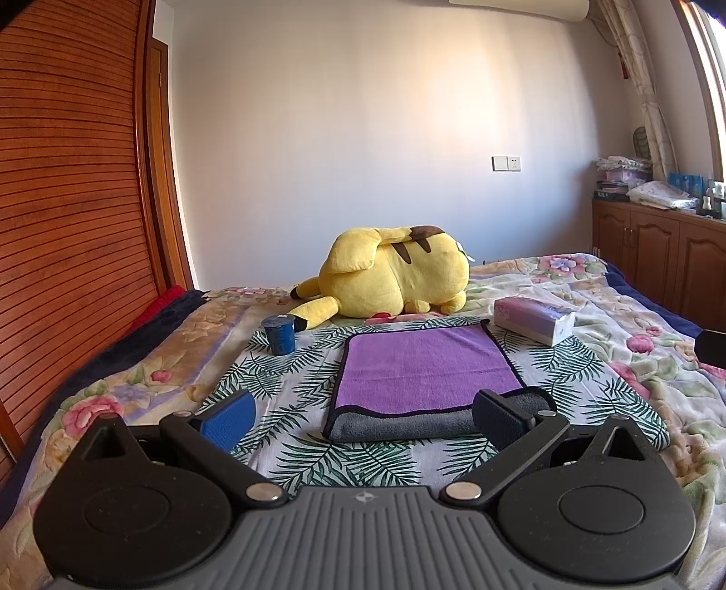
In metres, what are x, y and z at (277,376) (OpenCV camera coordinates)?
(-0.158, 0.109, 0.577)

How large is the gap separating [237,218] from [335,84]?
37.61 inches

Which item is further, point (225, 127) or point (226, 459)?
point (225, 127)

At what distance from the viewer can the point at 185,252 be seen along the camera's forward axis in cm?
183.1

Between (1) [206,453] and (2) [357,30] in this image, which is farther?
(2) [357,30]

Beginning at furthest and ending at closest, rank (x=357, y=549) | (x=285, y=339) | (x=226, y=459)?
(x=285, y=339) > (x=226, y=459) > (x=357, y=549)

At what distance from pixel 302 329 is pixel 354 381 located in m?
0.274

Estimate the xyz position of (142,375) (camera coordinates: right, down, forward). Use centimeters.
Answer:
(-44.8, 12.2, 55.8)

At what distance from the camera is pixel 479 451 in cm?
35.2

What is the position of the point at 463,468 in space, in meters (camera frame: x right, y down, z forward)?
(0.105, 0.168, 0.329)

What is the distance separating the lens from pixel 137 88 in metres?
0.687

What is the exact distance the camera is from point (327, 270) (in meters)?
0.806

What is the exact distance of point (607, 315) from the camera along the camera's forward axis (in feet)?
2.258

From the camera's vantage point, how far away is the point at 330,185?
1740 mm

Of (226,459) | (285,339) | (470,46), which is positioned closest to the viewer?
(226,459)

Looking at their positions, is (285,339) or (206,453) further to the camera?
(285,339)

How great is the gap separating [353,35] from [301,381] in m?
1.884

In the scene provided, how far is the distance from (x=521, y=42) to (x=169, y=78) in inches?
85.11

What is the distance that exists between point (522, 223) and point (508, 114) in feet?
2.122

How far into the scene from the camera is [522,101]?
58.80 inches

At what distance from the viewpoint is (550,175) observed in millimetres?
1632

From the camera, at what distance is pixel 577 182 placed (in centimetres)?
162.4

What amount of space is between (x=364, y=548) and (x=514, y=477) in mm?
37
